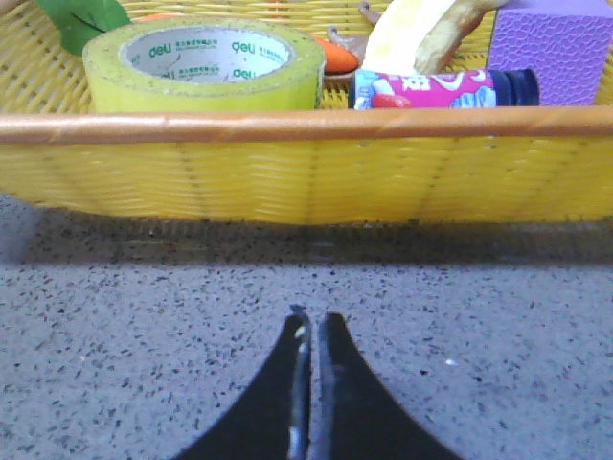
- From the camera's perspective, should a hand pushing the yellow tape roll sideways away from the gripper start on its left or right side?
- right
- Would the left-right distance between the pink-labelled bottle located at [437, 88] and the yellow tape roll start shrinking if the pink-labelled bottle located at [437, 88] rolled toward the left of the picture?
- yes
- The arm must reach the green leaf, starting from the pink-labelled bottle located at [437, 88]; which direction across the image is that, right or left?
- left
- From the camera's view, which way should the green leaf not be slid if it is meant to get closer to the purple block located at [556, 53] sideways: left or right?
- left
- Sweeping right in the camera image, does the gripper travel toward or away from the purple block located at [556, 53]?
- toward
